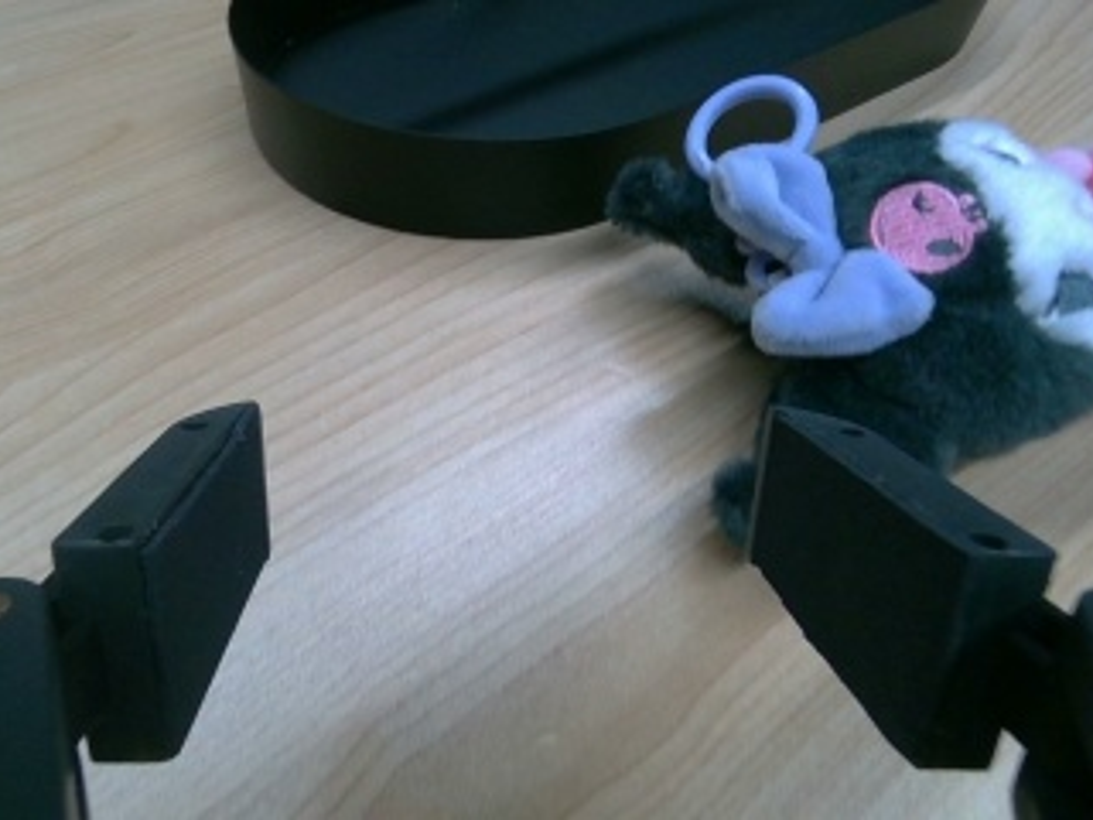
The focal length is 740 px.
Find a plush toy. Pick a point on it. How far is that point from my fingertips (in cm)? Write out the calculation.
Where the fingertips would meet: pixel (504, 459), depth ≈ 11.4 cm
Plush toy: pixel (937, 292), depth ≈ 13.1 cm
Ahead = object depth - fingertip depth = 13.1 - 11.4 = 1.7 cm
Right of the fingertips ≈ 7.9 cm
Down from the fingertips ≈ -2.9 cm
Distance = √(ahead² + right² + down²) = √(1.7² + 7.9² + (-2.9)²) = 8.6 cm
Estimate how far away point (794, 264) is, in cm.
14.3
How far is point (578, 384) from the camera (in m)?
0.172
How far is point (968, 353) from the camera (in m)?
0.128
